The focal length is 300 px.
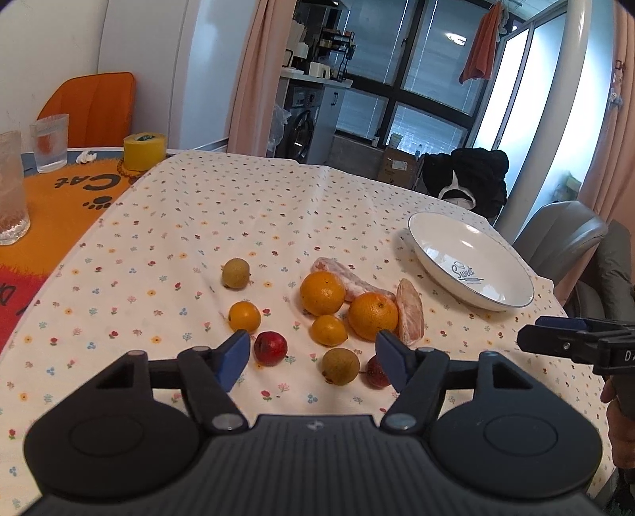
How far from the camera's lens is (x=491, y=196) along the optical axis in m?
1.13

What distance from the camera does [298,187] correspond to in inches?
18.46

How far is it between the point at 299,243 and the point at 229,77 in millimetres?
991

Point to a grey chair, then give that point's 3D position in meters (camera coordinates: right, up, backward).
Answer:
(563, 234), at (1.034, 0.127, -0.897)

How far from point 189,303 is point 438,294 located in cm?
26.8

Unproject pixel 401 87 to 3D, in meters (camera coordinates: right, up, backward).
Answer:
(0.814, 1.683, -2.335)

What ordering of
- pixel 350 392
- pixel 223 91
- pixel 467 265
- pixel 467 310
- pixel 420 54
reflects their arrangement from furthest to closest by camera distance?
pixel 420 54 > pixel 223 91 > pixel 467 265 > pixel 467 310 > pixel 350 392

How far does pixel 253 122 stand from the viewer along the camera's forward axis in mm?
1165

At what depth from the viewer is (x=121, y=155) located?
45.4 centimetres

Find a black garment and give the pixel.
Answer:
(472, 178)

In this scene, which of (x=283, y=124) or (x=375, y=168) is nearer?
(x=283, y=124)

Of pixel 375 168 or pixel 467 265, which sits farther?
pixel 375 168

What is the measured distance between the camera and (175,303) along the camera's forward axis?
0.740 feet

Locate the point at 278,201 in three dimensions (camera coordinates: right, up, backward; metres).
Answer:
(-0.053, 0.093, -0.421)

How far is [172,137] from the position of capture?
850mm

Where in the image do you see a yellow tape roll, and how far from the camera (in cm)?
[145, 151], 40.4 cm

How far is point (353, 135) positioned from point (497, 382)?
9.792 ft

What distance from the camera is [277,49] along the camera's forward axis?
102.4 centimetres

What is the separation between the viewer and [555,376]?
249 mm

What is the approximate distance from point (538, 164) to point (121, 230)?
1.53 meters

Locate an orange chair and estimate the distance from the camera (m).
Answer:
[93,106], 0.712 m
